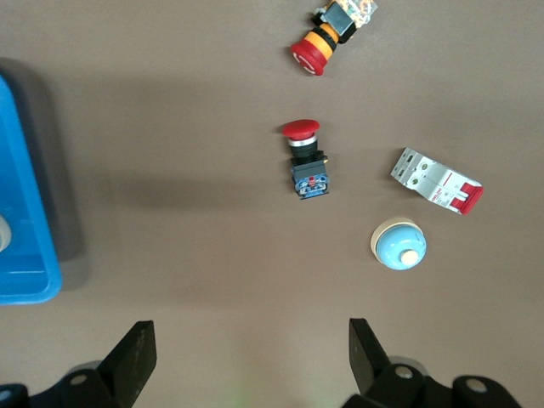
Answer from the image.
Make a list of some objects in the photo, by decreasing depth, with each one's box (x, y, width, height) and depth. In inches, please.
1. blue plastic tray: [0, 76, 62, 229], 15.1 in
2. blue round button: [376, 224, 51, 46], 15.1 in
3. white round object: [401, 250, 18, 16], 15.1 in
4. white round object: [0, 216, 12, 36], 14.0 in
5. white circuit breaker: [391, 148, 93, 67], 12.7 in

